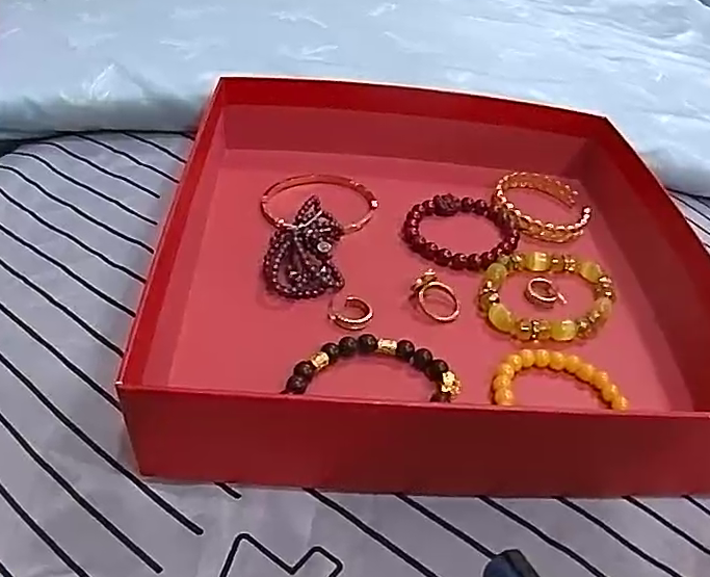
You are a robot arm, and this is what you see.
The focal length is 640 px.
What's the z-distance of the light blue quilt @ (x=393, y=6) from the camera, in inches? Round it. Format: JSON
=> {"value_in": 21}
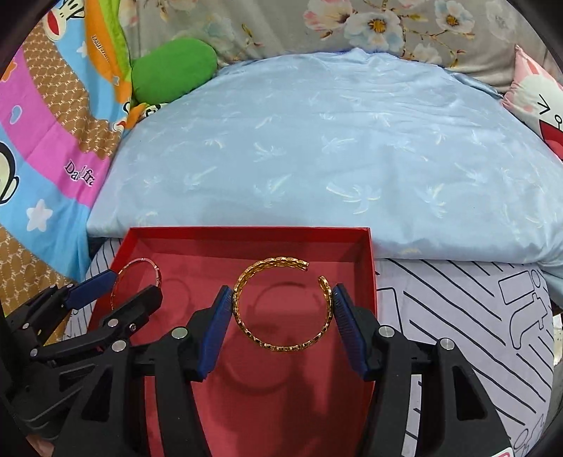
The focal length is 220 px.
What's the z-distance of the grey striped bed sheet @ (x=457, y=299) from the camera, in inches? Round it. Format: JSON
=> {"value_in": 6}
